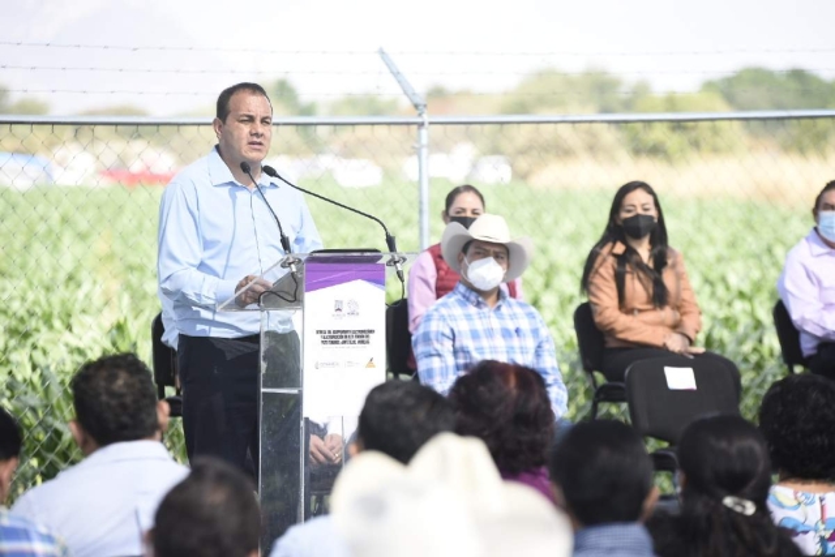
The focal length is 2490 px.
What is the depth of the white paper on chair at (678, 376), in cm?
1193.0
